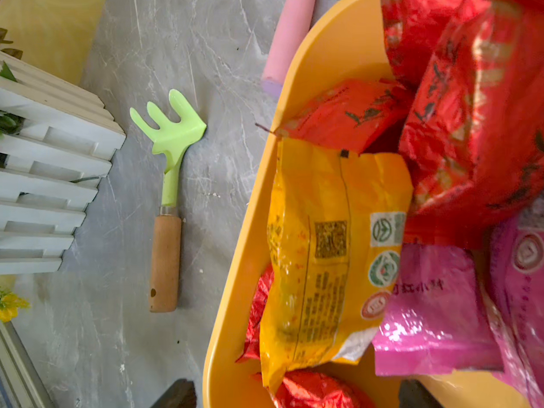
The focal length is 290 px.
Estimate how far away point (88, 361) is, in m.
0.33
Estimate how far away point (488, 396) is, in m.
0.15
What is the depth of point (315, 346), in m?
0.12
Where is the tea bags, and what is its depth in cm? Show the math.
Location: (335, 256)
Edge pixels: (319, 364), (347, 150)
Size in the image = sqrt((347 - 319)**2 + (364 - 150)**2) = 216 px
Actual size ~ 8.2 cm
Depth = focal length * actual size / size in the image = 290 * 8.2 / 216 = 11.0 cm
